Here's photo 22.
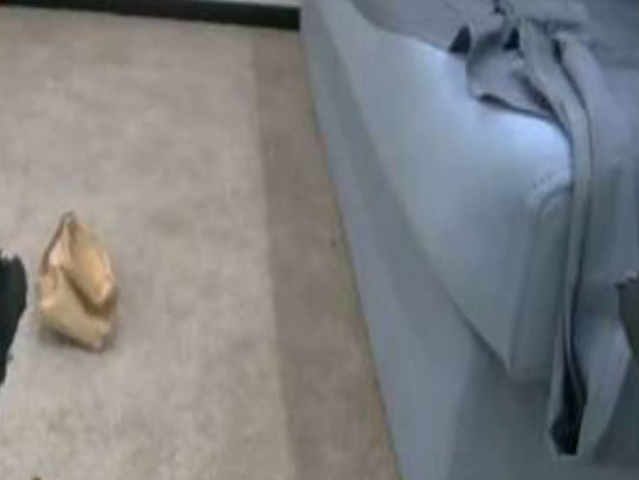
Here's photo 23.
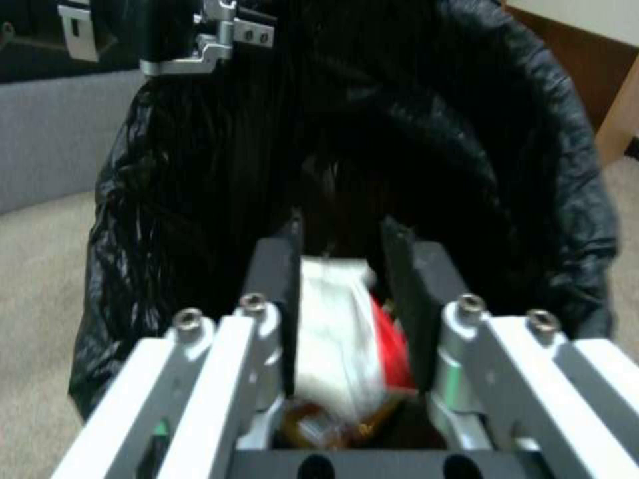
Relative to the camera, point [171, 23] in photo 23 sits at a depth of seven inches.
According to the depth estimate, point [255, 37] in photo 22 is seventy-one inches from the camera.
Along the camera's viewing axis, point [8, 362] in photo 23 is seventeen inches out.
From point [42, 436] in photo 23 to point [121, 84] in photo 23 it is nineteen inches.
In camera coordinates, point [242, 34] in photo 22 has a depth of seventy-two inches.
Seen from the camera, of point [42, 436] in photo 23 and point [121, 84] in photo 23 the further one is point [121, 84] in photo 23.
